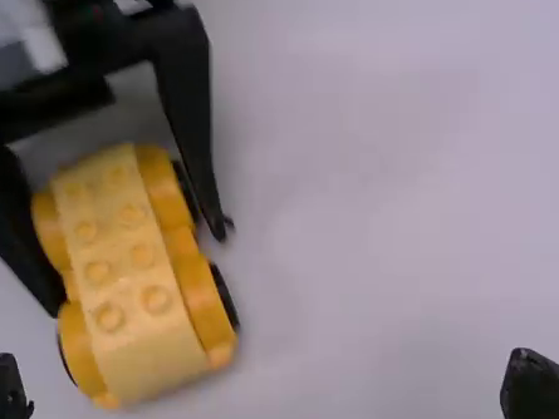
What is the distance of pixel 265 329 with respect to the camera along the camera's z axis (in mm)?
196

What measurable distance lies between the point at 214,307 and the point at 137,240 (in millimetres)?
35

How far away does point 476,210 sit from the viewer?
0.705 ft

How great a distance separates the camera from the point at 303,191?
0.219 m

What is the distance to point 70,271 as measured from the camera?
0.576ft

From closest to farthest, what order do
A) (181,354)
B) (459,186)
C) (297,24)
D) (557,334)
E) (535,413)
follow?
(535,413), (181,354), (557,334), (459,186), (297,24)

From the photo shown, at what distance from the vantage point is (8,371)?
0.089 metres

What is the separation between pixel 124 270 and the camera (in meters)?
0.165

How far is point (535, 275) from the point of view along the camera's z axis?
204 millimetres

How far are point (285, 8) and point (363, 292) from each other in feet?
0.510

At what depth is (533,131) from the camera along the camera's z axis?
0.754 feet

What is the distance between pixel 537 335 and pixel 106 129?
0.206 metres

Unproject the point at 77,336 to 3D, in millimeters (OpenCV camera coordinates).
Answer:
(-68, 43, 163)

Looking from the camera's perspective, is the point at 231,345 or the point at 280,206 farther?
the point at 280,206

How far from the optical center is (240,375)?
0.621 ft

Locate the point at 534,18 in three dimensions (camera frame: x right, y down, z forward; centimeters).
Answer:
(13.2, -9.9, 25.6)

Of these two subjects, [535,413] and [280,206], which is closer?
[535,413]

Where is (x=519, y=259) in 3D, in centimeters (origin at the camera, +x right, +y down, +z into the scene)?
(9.9, 2.0, 20.6)

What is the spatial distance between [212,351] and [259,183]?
0.258 ft

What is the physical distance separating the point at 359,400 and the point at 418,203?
0.085 m

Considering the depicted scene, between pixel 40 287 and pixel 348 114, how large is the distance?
0.152m

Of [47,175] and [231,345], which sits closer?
[231,345]

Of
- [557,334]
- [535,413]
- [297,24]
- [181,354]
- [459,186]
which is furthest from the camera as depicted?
[297,24]
